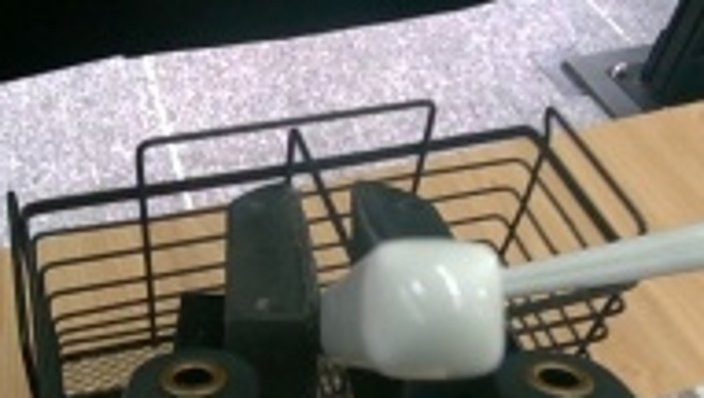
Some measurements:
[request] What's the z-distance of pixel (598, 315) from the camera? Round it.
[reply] 0.3 metres
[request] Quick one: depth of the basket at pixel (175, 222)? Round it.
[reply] 0.4 metres
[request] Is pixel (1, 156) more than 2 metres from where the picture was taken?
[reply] no
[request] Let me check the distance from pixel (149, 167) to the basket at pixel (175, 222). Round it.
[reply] 0.9 metres
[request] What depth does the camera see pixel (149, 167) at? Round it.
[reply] 1.3 metres
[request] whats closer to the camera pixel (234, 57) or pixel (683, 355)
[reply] pixel (683, 355)
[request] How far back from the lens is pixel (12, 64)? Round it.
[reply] 1.2 metres
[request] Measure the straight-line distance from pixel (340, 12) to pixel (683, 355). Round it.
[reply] 1.0 metres
